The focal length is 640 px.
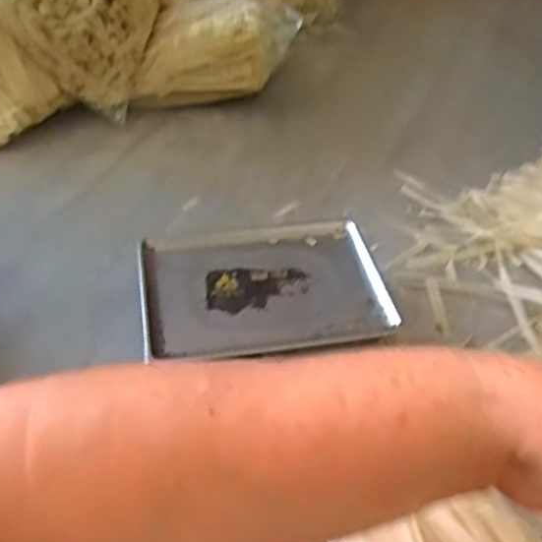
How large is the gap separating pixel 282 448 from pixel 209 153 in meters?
1.169

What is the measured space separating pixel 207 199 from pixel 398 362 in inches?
40.59

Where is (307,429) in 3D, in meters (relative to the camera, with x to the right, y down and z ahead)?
(0.012, 0.053, 0.215)

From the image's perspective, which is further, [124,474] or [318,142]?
[318,142]

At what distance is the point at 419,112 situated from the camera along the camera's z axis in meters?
1.451

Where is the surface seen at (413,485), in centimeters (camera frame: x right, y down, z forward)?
(4.9, 7.3, 21.9)

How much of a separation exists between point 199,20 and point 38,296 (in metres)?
0.686

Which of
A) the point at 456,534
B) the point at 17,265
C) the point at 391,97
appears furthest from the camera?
the point at 391,97

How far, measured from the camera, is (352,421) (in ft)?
0.698

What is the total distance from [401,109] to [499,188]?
1.064ft

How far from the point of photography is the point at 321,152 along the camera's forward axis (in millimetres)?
1372

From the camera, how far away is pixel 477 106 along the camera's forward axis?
1444 millimetres

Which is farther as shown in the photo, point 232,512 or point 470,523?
point 470,523

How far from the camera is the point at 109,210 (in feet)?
3.890

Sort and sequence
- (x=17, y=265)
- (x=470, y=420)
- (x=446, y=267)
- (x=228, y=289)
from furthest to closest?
1. (x=446, y=267)
2. (x=17, y=265)
3. (x=228, y=289)
4. (x=470, y=420)

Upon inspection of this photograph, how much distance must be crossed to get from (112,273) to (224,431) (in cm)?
85.4

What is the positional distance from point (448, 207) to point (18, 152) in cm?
85.9

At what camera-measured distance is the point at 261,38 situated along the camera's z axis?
4.445ft

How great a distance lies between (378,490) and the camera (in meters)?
0.221

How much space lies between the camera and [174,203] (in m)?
1.203

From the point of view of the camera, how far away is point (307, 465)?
216 mm

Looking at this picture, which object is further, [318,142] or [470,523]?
[318,142]

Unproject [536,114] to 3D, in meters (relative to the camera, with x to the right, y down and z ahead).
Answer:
(0.680, -0.400, 1.623)
